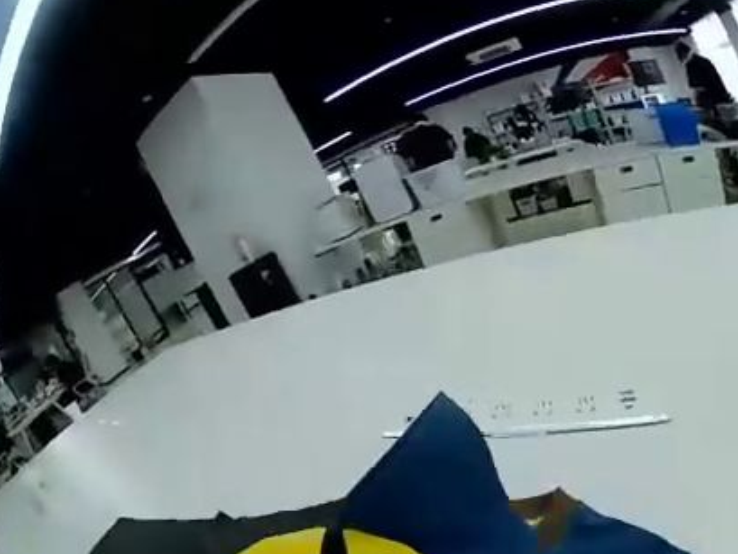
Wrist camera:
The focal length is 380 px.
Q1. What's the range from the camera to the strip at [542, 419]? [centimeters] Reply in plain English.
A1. The strip at [542, 419] is at a depth of 31 centimeters.

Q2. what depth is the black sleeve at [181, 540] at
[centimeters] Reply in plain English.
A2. Relative to the camera, the black sleeve at [181, 540] sits at a depth of 30 centimeters.

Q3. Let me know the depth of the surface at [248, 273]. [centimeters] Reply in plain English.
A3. In this image, the depth of the surface at [248, 273] is roughly 263 centimeters.

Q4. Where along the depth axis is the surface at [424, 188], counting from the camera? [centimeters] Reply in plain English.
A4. Seen from the camera, the surface at [424, 188] lies at a depth of 225 centimeters.

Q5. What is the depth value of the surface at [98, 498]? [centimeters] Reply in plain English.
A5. The surface at [98, 498] appears at a camera distance of 46 centimeters.

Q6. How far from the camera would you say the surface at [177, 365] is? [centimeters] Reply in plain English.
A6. As far as I can tell, the surface at [177, 365] is 122 centimeters from the camera.

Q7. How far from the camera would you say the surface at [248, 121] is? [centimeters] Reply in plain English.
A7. The surface at [248, 121] is at a depth of 278 centimeters.

